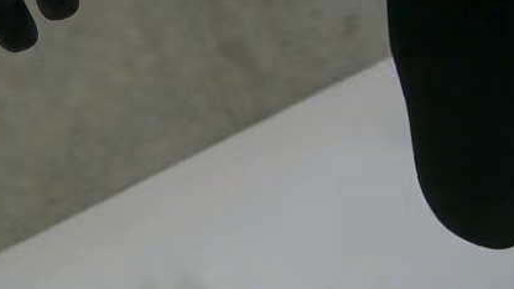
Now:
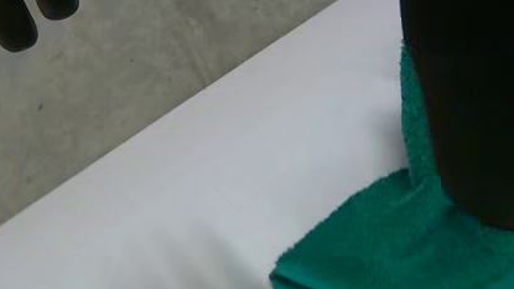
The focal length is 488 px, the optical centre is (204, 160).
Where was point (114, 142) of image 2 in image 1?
[142, 174]
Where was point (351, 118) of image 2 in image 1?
[385, 168]
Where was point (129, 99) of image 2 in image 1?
[162, 135]
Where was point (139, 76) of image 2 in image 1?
[175, 113]
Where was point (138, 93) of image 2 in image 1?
[172, 130]
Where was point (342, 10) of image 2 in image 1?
[382, 72]
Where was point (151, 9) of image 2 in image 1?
[195, 50]
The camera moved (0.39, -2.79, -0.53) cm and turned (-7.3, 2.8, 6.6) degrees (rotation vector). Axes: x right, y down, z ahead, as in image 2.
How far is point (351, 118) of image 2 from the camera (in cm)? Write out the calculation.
Match in image 1: (385, 168)
Lens distortion: small
With the camera's turn undone = (385, 168) rotated by (7.3, -2.8, -6.6) degrees = (356, 87)
Shift in y = 87 - 118 = -31 px
Pixels from centre = 87 - 160 = -73 px
Depth = (focal length · move down - pixels from centre · move ahead) / shift = (488 · (-2.79) - (-73) · (-0.53)) / (-31) = (-1361.52 - 38.69) / (-31) = -1400.21 / (-31) = 45.2 cm
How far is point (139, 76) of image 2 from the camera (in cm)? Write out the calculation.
Match in image 1: (175, 113)
Lens distortion: small
With the camera's turn undone = (175, 113) rotated by (7.3, -2.8, -6.6) degrees = (141, 54)
Shift in y = 54 - 76 = -22 px
Pixels from centre = 54 - 160 = -106 px
Depth = (focal length · move down - pixels from centre · move ahead) / shift = (488 · (-2.79) - (-106) · (-0.53)) / (-22) = (-1361.52 - 56.18) / (-22) = -1417.7 / (-22) = 64.4 cm
